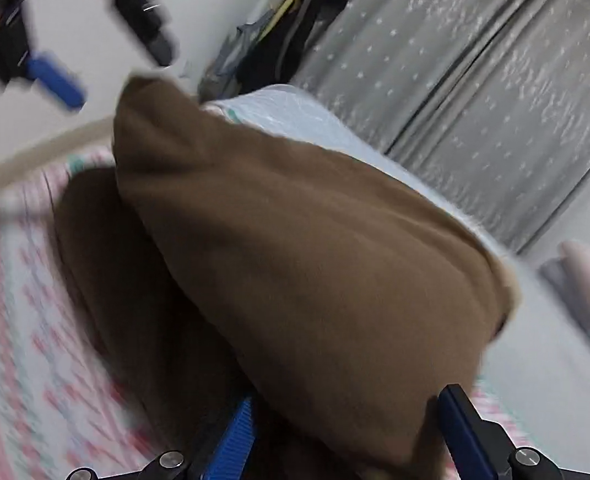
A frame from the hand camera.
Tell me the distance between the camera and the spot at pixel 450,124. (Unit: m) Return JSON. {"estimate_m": 1.964}
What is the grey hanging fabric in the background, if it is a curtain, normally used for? A curtain is normally used to cover a window or opening in order to block light and provide privacy.
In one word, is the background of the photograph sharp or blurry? Blurry.
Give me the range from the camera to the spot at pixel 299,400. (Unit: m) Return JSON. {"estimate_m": 0.094}
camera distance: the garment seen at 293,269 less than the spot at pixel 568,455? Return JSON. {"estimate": true}
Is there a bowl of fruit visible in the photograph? No, there is no bowl of fruit visible in the photograph.
